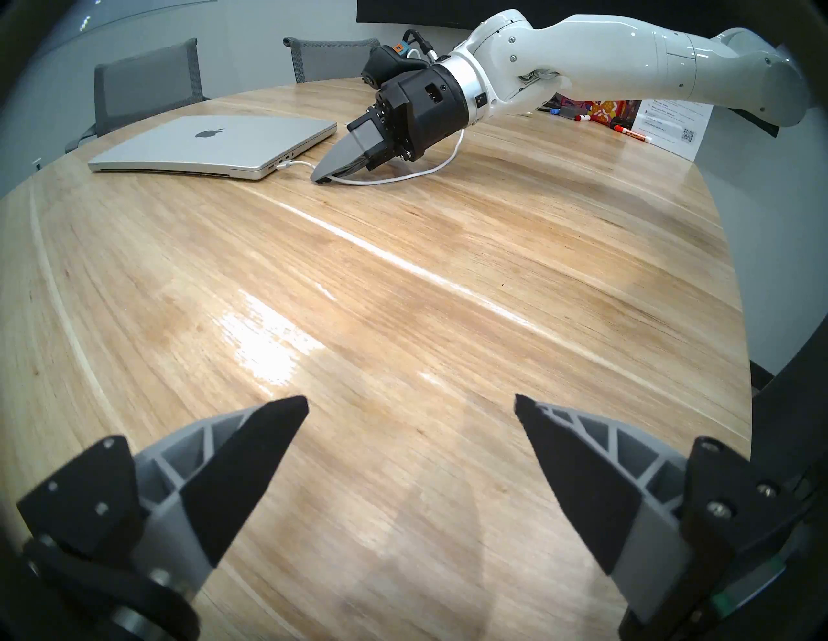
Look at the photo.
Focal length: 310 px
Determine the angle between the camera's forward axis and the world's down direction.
~45°
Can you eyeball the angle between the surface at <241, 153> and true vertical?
~89°
